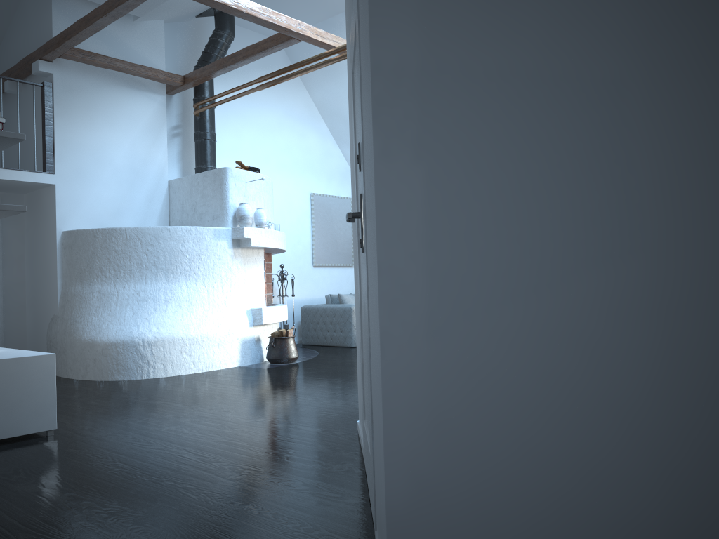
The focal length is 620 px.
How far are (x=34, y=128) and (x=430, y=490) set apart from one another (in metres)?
6.84

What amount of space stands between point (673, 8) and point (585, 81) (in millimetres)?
189

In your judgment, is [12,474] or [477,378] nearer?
[477,378]

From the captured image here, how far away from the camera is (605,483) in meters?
1.20

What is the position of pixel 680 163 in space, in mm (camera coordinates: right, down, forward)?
(572, -189, 1112)

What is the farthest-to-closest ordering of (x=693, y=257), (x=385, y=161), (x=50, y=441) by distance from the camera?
(x=50, y=441) → (x=385, y=161) → (x=693, y=257)

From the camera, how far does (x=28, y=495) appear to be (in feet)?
8.91

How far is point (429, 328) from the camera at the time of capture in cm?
148

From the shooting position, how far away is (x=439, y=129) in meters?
1.46

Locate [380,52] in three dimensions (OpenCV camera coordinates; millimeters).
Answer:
(52, -548, 1576)

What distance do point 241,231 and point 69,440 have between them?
372 cm

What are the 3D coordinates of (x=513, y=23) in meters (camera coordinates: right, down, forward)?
(0.33, -0.53, 1.33)

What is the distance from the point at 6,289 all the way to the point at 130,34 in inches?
135

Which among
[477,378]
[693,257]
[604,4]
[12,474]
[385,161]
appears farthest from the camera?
[12,474]

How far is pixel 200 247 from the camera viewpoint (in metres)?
6.94

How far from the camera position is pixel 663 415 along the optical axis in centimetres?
113

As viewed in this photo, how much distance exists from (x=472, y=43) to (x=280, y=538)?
171 centimetres

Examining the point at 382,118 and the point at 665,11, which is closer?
the point at 665,11

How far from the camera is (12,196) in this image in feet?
24.4

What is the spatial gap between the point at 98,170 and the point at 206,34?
2744 mm

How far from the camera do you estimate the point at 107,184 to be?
24.2 feet

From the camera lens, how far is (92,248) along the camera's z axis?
6.78 m

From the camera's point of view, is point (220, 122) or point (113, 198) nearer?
point (113, 198)
